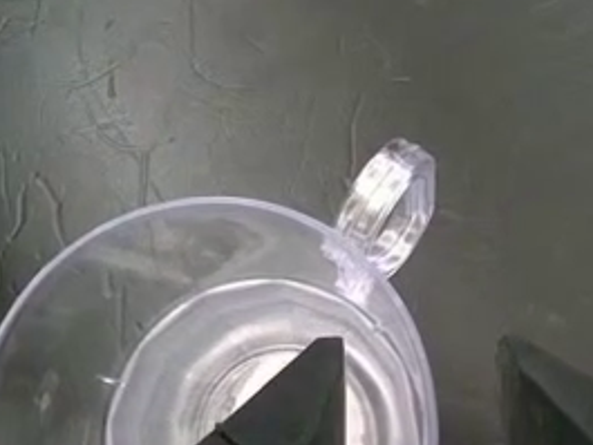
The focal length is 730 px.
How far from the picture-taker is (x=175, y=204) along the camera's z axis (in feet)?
0.629

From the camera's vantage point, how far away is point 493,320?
0.578 feet

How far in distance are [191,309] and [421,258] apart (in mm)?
60

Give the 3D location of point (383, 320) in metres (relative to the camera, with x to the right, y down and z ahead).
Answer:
(0.021, 0.024, 0.175)

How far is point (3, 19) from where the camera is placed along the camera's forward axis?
239mm

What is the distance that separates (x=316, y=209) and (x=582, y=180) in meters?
0.071

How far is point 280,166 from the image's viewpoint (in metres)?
0.204

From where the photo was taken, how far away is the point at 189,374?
17.9cm

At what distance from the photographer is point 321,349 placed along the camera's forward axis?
9.9cm

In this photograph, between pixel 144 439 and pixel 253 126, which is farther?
pixel 253 126

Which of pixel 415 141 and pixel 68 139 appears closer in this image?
pixel 415 141

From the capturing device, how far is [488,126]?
0.643 ft

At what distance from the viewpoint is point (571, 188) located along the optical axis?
0.606 ft

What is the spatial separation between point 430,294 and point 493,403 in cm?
3.1

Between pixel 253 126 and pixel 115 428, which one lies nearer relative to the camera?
pixel 115 428

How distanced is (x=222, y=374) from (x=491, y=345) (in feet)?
0.218

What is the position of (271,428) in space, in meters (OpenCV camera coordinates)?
(-0.002, 0.021, 0.074)
